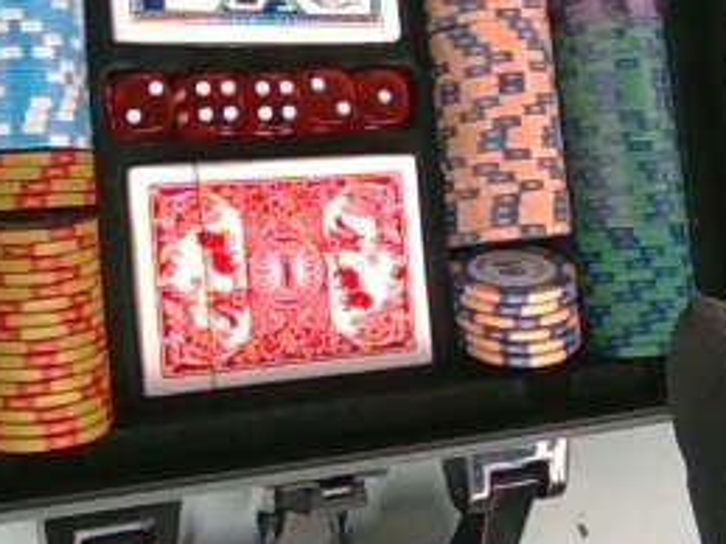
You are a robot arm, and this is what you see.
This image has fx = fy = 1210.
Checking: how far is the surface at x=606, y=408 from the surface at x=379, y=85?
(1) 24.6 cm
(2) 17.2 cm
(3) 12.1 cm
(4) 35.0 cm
(3)
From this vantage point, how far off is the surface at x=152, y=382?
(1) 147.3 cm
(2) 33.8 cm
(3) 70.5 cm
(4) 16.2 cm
(2)
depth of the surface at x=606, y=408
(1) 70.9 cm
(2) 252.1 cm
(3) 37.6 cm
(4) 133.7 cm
(3)
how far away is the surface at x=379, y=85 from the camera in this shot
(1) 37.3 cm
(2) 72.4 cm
(1)
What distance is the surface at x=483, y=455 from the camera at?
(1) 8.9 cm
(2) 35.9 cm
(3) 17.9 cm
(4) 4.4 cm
(2)
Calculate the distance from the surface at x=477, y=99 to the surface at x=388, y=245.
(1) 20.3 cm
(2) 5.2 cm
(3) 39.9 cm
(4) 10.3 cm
(2)
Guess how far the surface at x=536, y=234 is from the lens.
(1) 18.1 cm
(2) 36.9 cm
(2)
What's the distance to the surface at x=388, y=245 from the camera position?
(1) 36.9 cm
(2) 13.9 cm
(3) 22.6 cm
(1)
